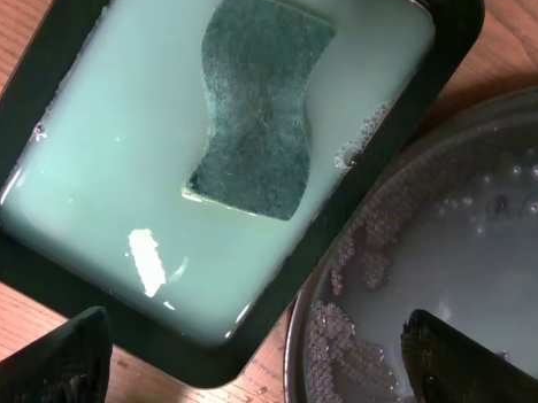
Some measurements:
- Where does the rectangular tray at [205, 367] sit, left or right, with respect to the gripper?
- left
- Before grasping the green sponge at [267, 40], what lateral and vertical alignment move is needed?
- 0.5 cm to the right and 6.0 cm up
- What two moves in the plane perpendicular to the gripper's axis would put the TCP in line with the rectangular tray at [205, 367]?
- 3.4 cm to the left and 13.4 cm down
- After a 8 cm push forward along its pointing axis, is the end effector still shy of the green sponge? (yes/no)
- yes
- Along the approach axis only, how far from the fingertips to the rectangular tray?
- 9.7 cm
